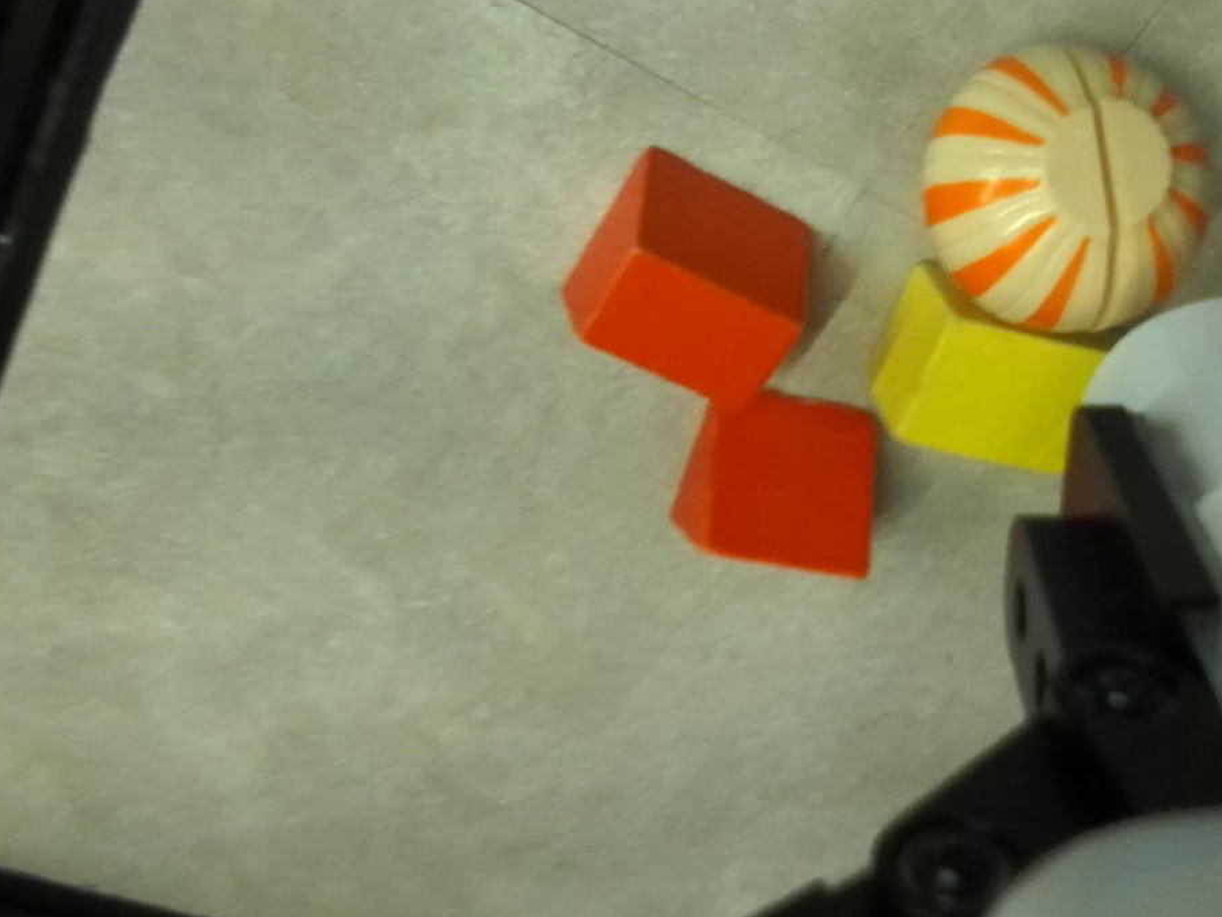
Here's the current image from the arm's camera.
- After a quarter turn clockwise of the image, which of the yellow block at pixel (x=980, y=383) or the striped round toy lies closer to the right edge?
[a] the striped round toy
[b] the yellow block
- a
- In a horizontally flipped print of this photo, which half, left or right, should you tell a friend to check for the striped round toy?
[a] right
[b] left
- b
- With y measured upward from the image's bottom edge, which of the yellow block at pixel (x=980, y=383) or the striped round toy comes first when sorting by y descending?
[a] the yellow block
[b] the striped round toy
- b
